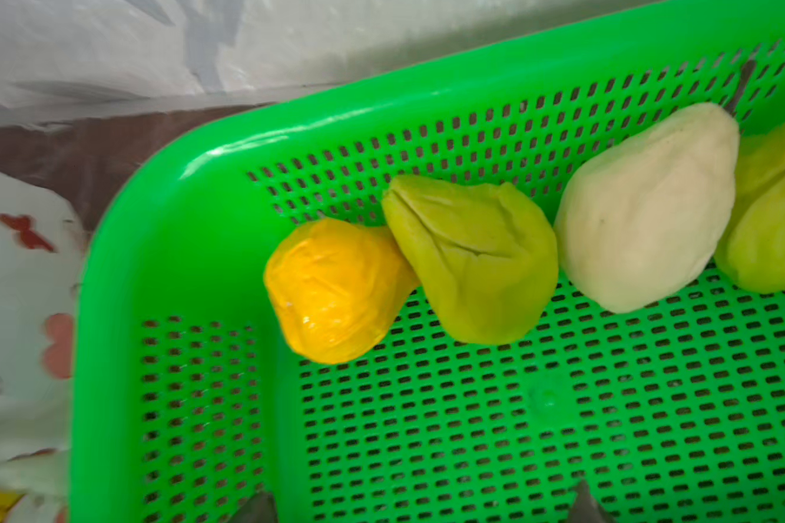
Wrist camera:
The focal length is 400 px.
Which way would a fan aimed from the green pear at <477, 260> at the orange-yellow pear at <336, 289> push the air, left or right as seen by the camera?
(A) left
(B) right
A
Suppose the orange-yellow pear at <336, 289> slid a tiny bit left within the picture. Would its on-screen distance from the green pear at <477, 260> grow?
(A) no
(B) yes
B
